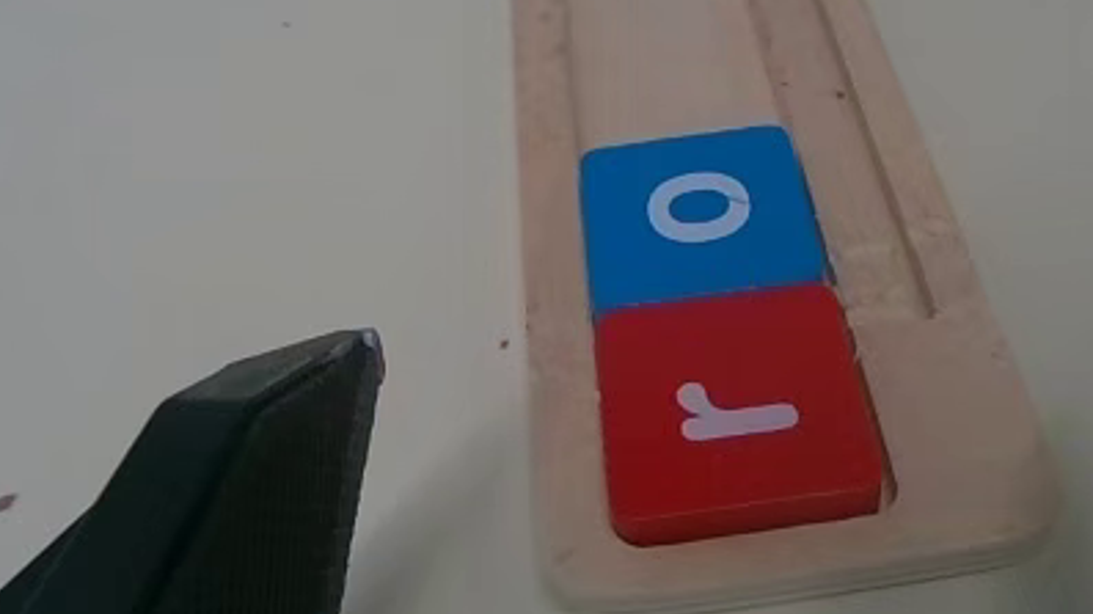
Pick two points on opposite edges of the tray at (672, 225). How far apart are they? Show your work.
Real size: about 6.3 cm
Endpoints: (521, 248), (944, 186)
Size in the image = sqrt((944 - 521)^2 + (248 - 186)^2) = 428 px
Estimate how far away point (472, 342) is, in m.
0.150
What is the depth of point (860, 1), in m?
0.190
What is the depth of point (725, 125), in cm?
17.1
